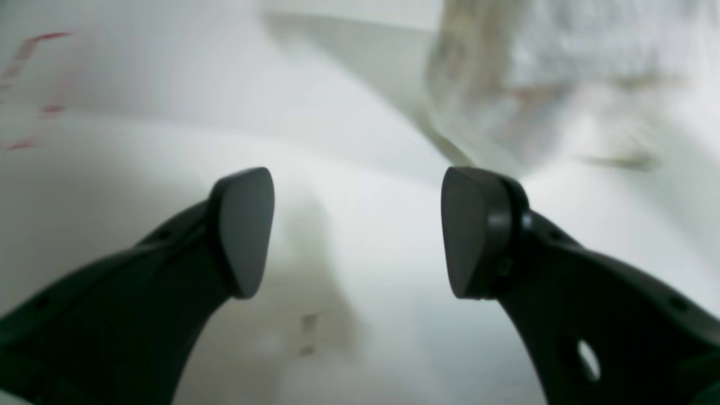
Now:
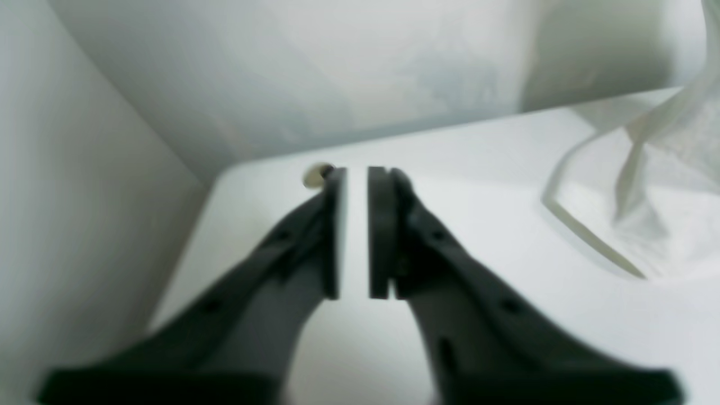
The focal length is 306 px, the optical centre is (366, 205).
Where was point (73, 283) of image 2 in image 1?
out of view
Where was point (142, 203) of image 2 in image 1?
out of view
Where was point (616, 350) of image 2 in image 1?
[432, 130]
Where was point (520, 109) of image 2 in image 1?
out of view
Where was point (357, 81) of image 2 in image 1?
out of view
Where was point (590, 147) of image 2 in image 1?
out of view
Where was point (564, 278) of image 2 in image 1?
[395, 72]
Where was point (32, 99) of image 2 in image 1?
out of view
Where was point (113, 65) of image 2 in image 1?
out of view
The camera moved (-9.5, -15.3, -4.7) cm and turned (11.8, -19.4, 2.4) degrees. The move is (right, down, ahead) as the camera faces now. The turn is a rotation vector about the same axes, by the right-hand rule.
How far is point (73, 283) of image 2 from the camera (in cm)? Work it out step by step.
Match in image 1: out of view, so can't triangulate
Depth by eye ≈ 49.9 cm
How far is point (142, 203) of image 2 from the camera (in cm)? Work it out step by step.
Match in image 1: out of view, so can't triangulate
Depth by eye ≈ 61.2 cm
